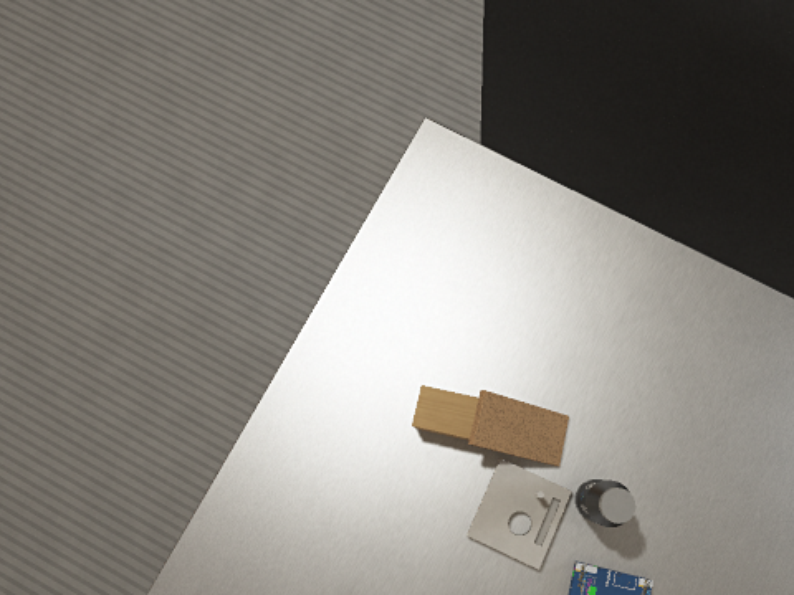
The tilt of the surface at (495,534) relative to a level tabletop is 0 deg.
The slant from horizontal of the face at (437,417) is 0 deg.
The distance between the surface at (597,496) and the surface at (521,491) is 5 inches.
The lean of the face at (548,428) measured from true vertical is 52 deg.
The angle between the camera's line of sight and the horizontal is 76 deg.
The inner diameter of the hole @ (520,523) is 1 inch.
